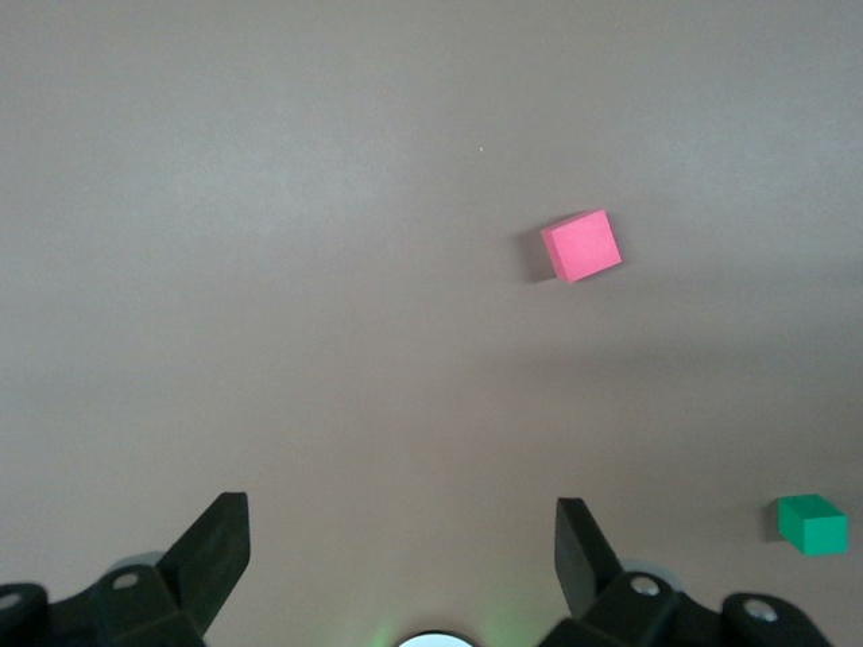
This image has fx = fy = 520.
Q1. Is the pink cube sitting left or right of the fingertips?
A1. right

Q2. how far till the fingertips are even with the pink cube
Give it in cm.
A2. 40.1

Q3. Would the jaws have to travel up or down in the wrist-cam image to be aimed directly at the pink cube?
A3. up

